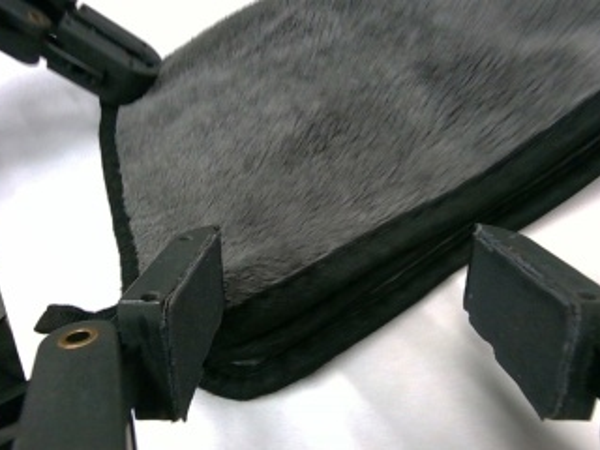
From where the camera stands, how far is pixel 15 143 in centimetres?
22.5

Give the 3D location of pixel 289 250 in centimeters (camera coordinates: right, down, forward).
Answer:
(-0.3, 0.7, 11.2)

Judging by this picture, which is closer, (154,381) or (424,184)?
(154,381)

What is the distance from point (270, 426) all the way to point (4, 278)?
0.13m

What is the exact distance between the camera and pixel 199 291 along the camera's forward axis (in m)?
0.08

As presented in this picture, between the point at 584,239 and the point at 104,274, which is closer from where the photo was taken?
the point at 584,239

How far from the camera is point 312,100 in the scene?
16.1cm

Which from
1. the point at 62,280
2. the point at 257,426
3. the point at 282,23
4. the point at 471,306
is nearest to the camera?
the point at 471,306

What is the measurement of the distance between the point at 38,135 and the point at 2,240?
0.07 metres

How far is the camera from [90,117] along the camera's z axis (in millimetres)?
219

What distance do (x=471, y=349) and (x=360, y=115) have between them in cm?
8.9

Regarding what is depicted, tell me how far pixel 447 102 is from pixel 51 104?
22.0 cm

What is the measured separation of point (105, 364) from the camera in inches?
2.29

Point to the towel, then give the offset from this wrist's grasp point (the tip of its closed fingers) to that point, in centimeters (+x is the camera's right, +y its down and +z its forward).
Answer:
[334, 141], offset (0.2, -3.7, 3.7)

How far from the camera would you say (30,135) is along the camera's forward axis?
0.739 ft

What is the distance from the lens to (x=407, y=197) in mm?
130

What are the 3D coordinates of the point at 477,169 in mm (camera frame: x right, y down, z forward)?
(56, -18, 127)

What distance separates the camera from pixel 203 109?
0.17 metres
